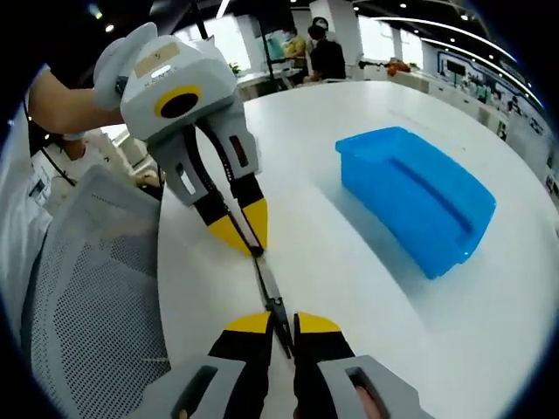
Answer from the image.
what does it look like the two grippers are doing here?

holding a thin object between them, maybe a handover

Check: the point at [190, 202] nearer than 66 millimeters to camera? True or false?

False.

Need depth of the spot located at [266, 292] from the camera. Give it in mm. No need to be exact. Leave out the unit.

145

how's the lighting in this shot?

bright, with washed-out white areas

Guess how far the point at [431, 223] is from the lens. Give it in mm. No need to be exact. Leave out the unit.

104

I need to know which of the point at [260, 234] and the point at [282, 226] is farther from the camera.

point at [282, 226]

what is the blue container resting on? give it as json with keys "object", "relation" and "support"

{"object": "blue container", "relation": "on", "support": "white table"}

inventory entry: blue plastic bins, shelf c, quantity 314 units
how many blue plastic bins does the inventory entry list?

the entry lists 314 units.

